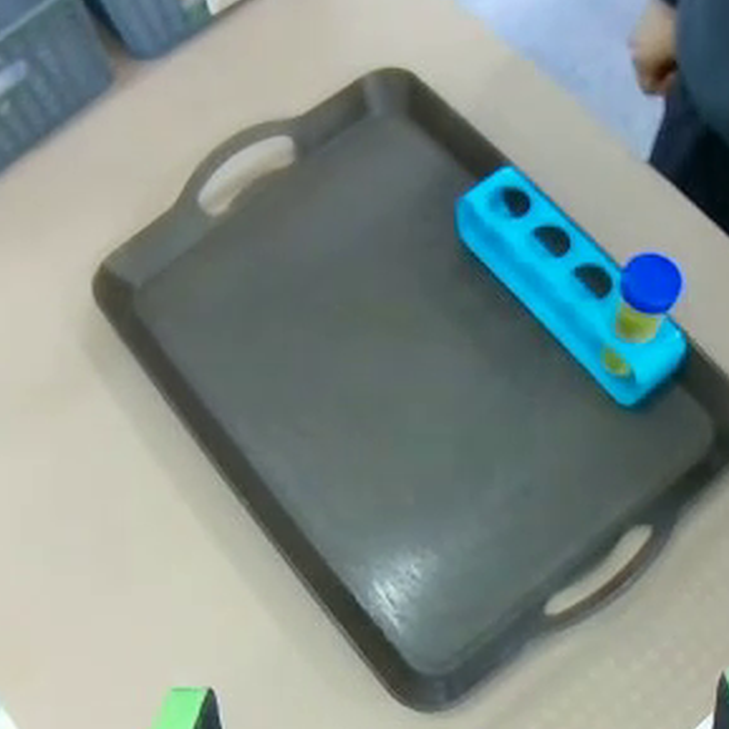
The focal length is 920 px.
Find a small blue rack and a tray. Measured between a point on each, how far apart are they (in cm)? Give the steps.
Small blue rack: pixel (530, 245), depth ~ 56.5 cm
Tray: pixel (422, 450), depth ~ 58.5 cm
Offset in the image plane ~ 14.5 cm
Depth offset = 58.5 - 56.5 = 2.0 cm
Distance = sqrt(offset in the image plane**2 + depth offset**2) = sqrt(14.5**2 + 2.0**2) = 14.6 cm
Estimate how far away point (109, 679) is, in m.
0.553
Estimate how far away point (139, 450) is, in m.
0.599
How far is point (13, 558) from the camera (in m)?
0.581
